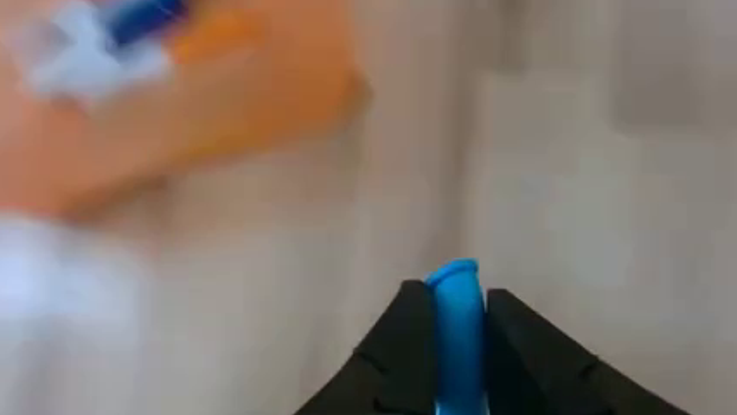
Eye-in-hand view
is the spot at pixel [514, 272] further away than 80 millimetres from cam yes
Does the camera see the spot at pixel [40, 121] from a shorter distance than the spot at pixel [438, 9]? no
Compute the depth of the spot at pixel [82, 210] in camera coordinates. In mm, please. roughly 252 millimetres
Is the spot at pixel [70, 197] nearer the camera than the spot at pixel [217, 408], or is it the reverse? the spot at pixel [217, 408]
Next, the distance between the spot at pixel [70, 197] and the spot at pixel [217, 408]. In mm, please. roughly 120 millimetres
